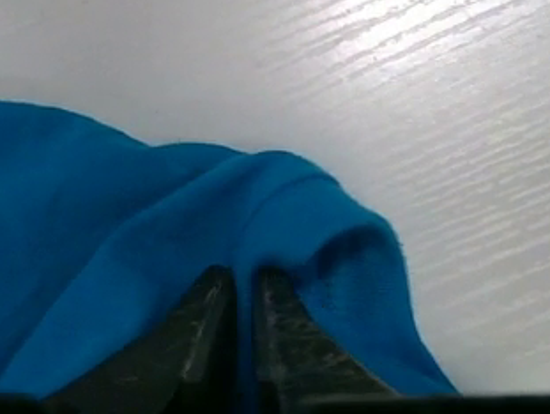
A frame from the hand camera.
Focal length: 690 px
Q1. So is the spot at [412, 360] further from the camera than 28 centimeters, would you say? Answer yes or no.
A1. No

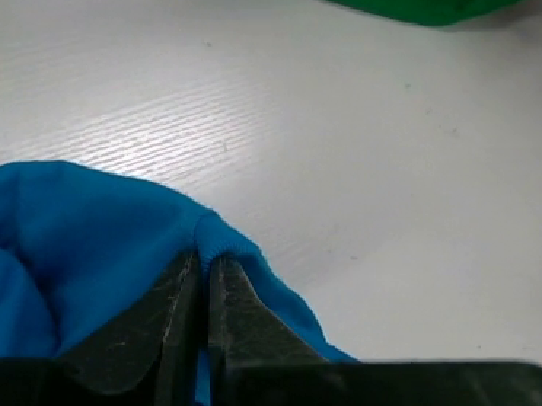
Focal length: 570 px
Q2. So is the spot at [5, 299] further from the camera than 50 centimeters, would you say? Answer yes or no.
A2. No

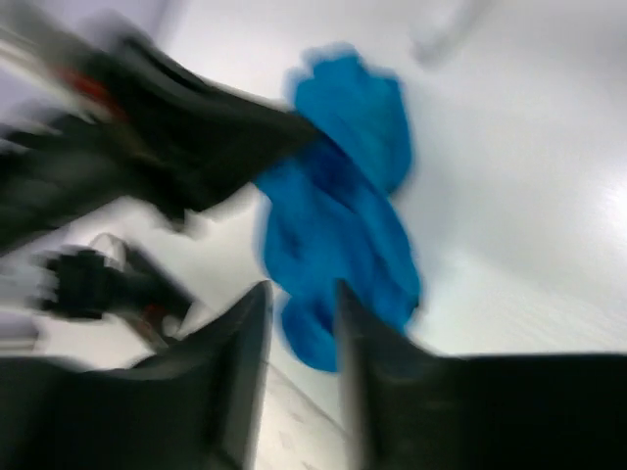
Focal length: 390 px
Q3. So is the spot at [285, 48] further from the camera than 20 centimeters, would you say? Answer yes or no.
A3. Yes

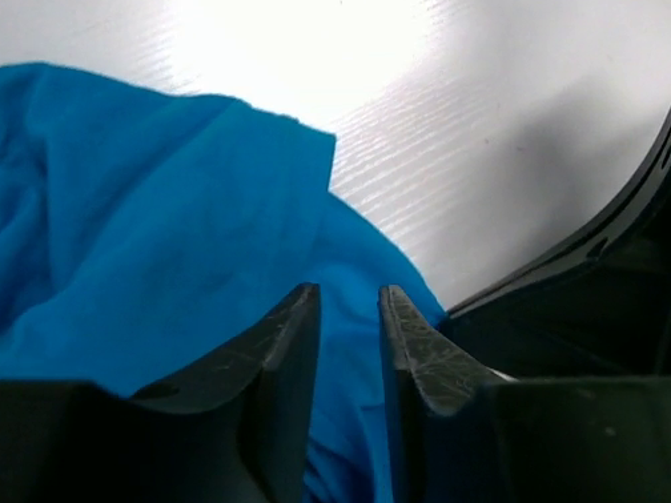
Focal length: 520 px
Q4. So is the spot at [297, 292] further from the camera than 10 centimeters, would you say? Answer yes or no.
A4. Yes

